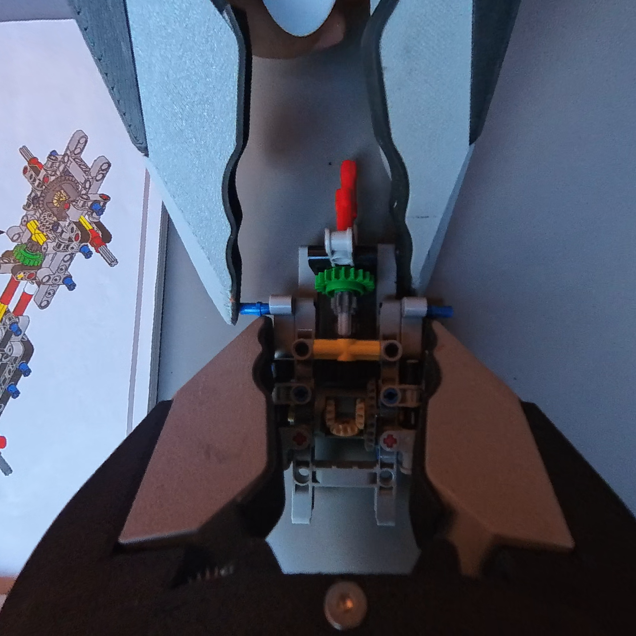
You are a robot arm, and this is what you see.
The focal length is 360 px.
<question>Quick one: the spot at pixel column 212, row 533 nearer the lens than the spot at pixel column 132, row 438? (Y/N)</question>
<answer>Y</answer>
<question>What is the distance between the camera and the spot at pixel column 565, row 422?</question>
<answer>About 13.8 centimeters.</answer>
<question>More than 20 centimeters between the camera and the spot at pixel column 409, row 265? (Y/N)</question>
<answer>N</answer>
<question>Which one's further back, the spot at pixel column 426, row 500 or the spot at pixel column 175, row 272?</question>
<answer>The spot at pixel column 175, row 272 sits farther back.</answer>
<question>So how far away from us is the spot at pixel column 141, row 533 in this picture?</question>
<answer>It's 6.2 centimeters away.</answer>
